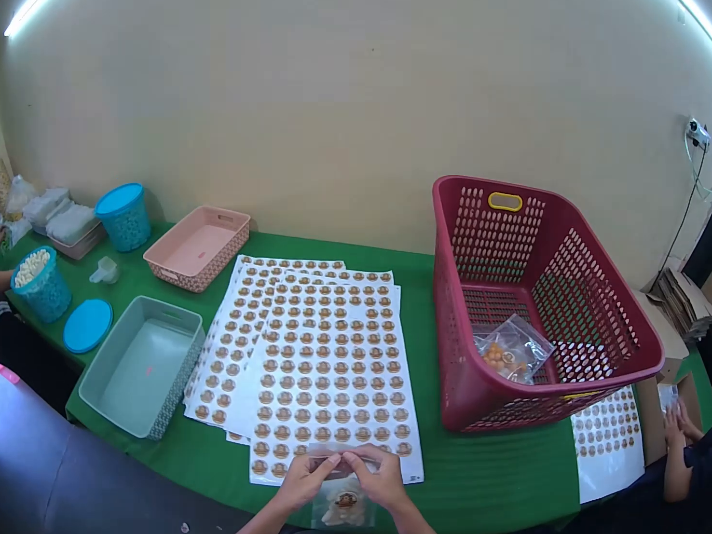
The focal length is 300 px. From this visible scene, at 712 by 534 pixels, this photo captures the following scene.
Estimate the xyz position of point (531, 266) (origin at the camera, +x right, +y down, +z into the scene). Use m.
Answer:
(0.522, 0.002, 0.770)

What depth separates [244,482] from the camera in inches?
16.16

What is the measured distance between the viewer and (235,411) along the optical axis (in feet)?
1.686

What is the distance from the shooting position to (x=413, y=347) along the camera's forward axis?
0.677 meters

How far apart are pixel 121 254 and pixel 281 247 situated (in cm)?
63.2

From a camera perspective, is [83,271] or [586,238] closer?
[586,238]

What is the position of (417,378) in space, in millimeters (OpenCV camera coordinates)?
(136, 244, 610)

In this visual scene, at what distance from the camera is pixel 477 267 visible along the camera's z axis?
2.663ft

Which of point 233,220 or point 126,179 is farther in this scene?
point 126,179

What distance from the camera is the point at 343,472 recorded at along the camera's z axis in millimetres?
339

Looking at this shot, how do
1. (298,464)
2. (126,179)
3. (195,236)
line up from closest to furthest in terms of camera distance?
(298,464) → (195,236) → (126,179)

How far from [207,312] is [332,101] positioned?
0.629 meters

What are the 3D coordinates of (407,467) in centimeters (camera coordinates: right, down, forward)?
(10.1, 37.8, 45.9)

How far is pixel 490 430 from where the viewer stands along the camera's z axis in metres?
0.488

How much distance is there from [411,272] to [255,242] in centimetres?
49.6

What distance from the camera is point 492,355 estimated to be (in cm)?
61.7

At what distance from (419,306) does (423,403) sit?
0.265m

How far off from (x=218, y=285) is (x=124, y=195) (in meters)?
0.522

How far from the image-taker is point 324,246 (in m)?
0.915

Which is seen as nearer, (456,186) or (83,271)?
(456,186)

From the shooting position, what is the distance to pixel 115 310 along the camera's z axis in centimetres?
64.7

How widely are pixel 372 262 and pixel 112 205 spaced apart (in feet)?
3.001

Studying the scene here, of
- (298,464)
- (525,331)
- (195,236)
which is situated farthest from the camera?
(195,236)
